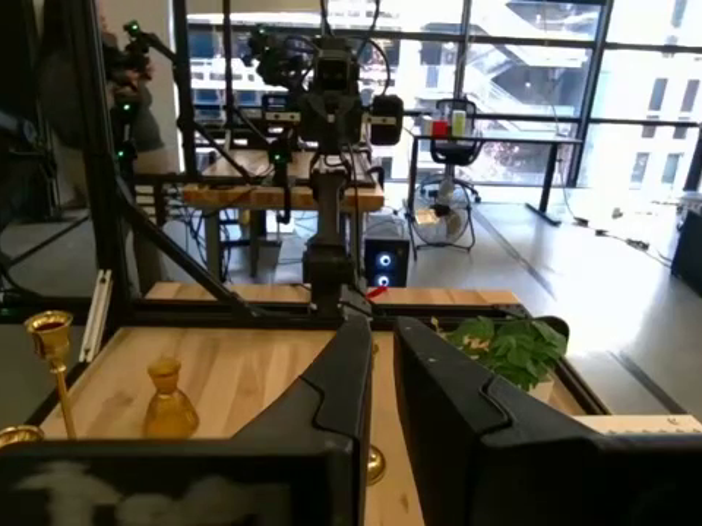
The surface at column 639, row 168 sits 4798 millimetres from the camera.
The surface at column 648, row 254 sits 3757 millimetres from the camera.
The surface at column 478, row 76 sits 4553 millimetres from the camera.
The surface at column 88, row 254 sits 3353 millimetres from the camera.
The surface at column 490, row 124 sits 4698 millimetres from the camera.
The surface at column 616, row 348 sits 2443 millimetres from the camera.
